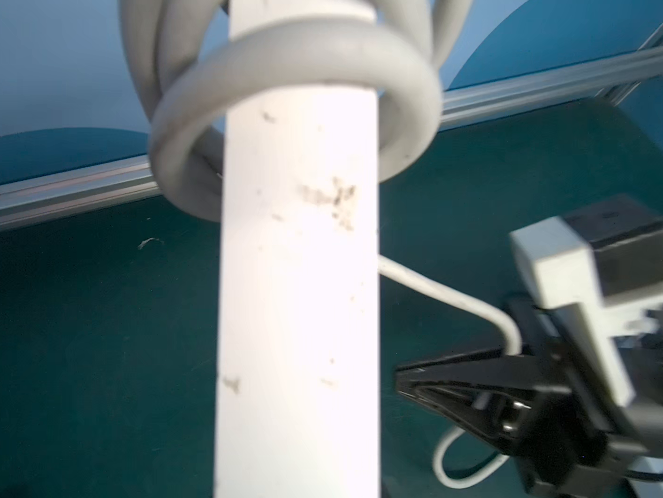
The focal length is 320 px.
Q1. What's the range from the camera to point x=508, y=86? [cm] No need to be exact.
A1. 49

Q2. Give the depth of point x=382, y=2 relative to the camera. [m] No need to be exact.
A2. 0.06

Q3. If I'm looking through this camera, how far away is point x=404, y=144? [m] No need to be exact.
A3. 0.08

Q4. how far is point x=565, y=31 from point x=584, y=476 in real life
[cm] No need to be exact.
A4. 56

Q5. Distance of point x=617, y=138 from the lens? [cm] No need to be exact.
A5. 61

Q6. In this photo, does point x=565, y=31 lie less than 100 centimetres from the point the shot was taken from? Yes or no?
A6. Yes

